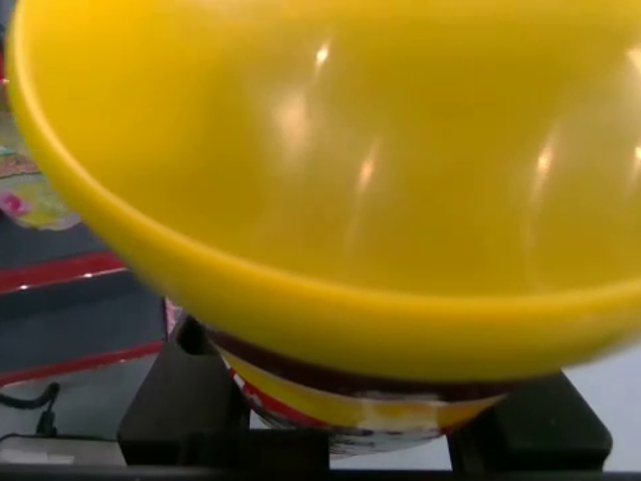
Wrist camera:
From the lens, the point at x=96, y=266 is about 71.2 cm away.
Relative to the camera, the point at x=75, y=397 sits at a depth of 104.7 cm.
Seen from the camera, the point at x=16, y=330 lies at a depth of 99.1 cm.
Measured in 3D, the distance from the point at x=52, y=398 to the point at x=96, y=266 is 54.7 cm.
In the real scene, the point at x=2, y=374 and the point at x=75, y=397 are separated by 17.0 cm, point to point.
